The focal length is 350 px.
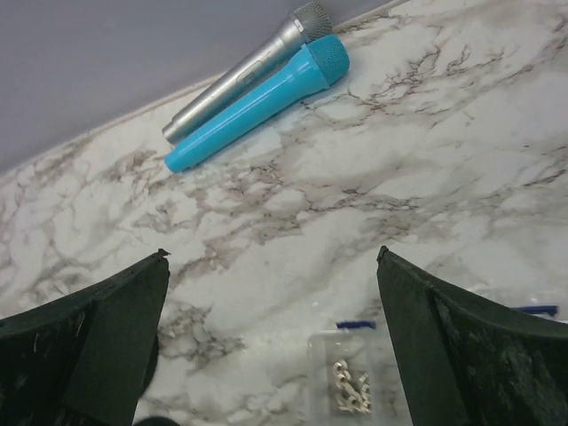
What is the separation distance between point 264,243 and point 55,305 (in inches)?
10.58

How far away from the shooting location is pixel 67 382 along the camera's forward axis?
0.080 m

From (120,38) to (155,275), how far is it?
371 mm

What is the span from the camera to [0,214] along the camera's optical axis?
1.836 ft

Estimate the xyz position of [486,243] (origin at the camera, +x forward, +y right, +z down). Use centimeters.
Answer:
(27.9, 16.2, 2.3)

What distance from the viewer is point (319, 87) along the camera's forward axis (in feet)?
1.187

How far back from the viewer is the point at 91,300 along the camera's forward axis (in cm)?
9.4

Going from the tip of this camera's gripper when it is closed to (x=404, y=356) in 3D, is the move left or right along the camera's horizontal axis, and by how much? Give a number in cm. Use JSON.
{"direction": "right", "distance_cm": 4.6}

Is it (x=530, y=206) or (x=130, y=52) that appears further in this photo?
(x=130, y=52)

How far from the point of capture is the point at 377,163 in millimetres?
335

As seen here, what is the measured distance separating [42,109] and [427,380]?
57.4 cm

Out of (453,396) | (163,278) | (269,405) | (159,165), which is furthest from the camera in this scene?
(159,165)

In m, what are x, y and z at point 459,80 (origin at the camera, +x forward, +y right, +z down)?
(0.328, 0.164, -0.128)

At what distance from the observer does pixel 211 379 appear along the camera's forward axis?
33.6 cm

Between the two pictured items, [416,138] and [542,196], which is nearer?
[542,196]

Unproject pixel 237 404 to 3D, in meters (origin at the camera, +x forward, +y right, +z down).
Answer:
(0.319, -0.045, 0.175)

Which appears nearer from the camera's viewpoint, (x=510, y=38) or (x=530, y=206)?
(x=530, y=206)

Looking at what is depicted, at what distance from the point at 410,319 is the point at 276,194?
268 millimetres

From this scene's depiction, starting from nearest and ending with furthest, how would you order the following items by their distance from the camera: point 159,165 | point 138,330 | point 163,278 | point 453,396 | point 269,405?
point 453,396, point 138,330, point 163,278, point 269,405, point 159,165

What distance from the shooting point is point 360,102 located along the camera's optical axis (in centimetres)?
36.2

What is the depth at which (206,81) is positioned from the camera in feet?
1.518

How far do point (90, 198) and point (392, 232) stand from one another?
412mm

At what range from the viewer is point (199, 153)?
401 millimetres

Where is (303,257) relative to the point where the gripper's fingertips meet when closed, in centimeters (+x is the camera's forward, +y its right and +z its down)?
(18.7, 2.3, 2.2)

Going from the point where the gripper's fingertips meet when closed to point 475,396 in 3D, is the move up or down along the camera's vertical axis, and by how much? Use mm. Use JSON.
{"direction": "down", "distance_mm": 20}

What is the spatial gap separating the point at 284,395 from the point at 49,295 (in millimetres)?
353

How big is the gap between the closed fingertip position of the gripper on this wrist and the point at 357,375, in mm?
190
